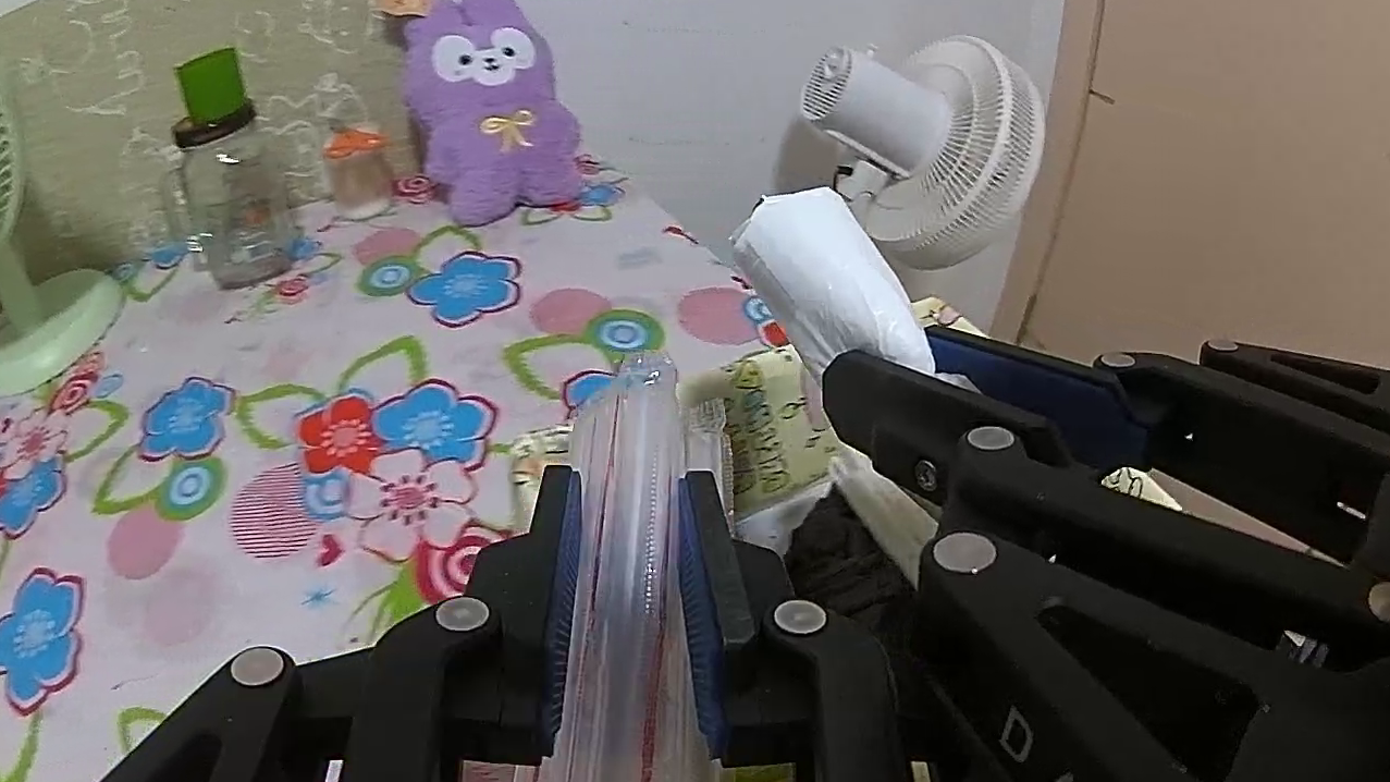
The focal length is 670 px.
Query: Taking x to grow rightward, would the offset dx = x_object - x_centre for the green lid be positive or negative?
Result: negative
Query: Filling the blank in 'the green lid is to the ___ of the purple plush bunny', which word makes it false, right or left?
Result: right
Query: If this photo were flipped horizontally, which side would the purple plush bunny be on, right or left?
Result: right
